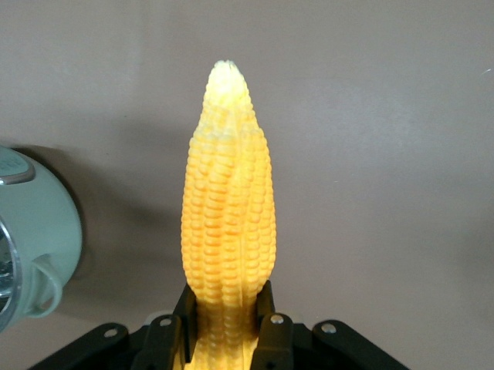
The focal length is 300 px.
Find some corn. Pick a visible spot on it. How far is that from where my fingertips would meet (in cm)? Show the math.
Where the fingertips would meet: pixel (229, 294), depth ≈ 16.4 cm
Corn: pixel (228, 227), depth ≈ 12.9 cm
Ahead = object depth − fingertip depth = 12.9 − 16.4 = -3.5 cm
Right of the fingertips ≈ 0.2 cm
Down from the fingertips ≈ -4.2 cm
Distance = √(ahead² + right² + down²) = √((-3.5)² + 0.2² + (-4.2)²) = 5.5 cm
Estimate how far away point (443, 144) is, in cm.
40.1
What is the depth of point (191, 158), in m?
0.133
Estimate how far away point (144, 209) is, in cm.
43.9
